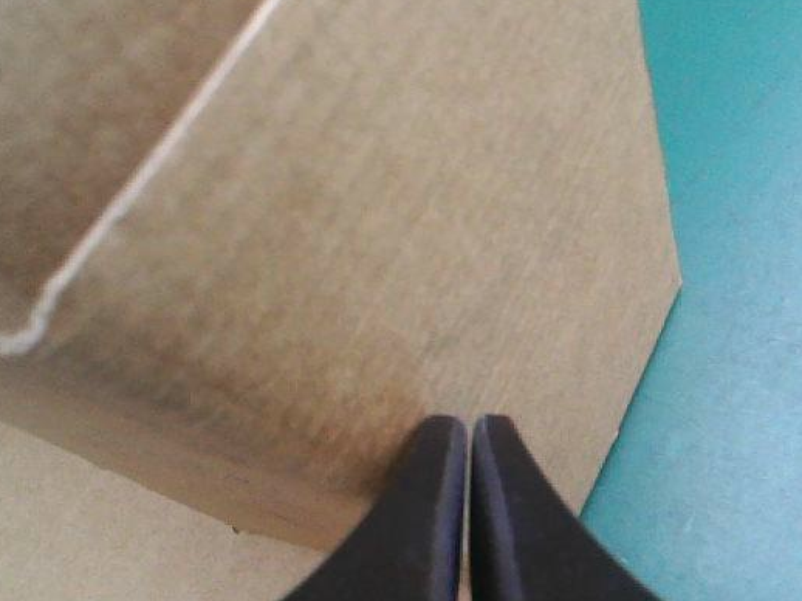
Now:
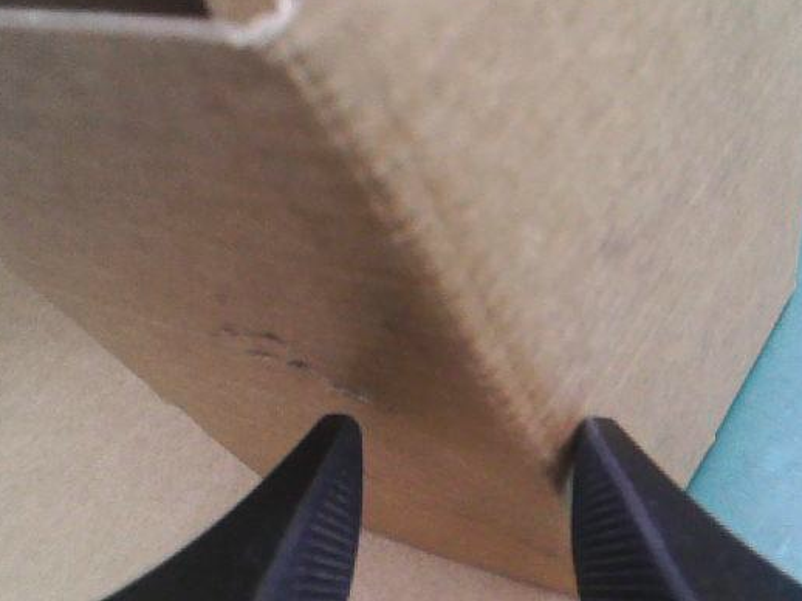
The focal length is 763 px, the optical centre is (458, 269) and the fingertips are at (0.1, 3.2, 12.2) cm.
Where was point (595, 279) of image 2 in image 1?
[427, 374]
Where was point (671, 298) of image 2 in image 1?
[524, 351]
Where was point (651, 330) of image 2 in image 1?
[508, 384]
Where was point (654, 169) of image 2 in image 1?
[467, 273]
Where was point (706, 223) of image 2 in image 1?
[549, 282]
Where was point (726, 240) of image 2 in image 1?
[578, 285]
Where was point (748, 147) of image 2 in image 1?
[580, 210]
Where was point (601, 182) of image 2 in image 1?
[407, 308]
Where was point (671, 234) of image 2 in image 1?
[507, 308]
